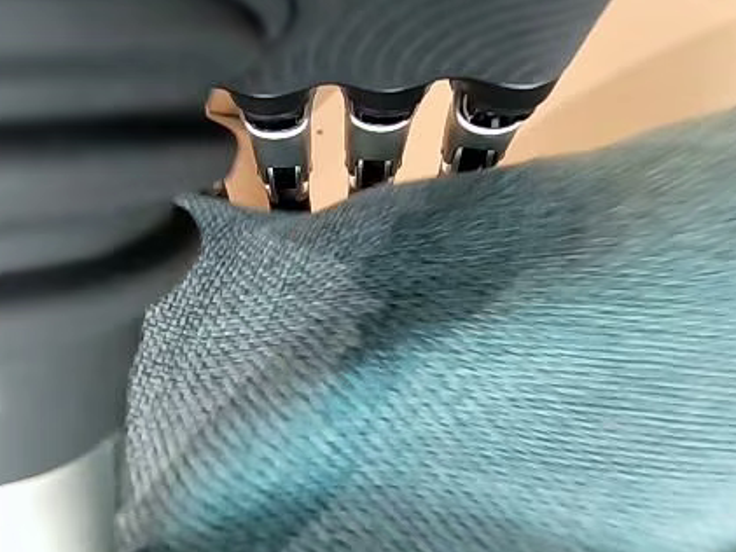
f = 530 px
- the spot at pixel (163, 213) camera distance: 6.0 centimetres
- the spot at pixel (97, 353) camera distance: 5.8 centimetres
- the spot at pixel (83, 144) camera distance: 4.9 centimetres
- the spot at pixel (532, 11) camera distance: 8.3 centimetres
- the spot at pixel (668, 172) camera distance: 12.7 centimetres
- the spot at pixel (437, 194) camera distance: 11.8 centimetres
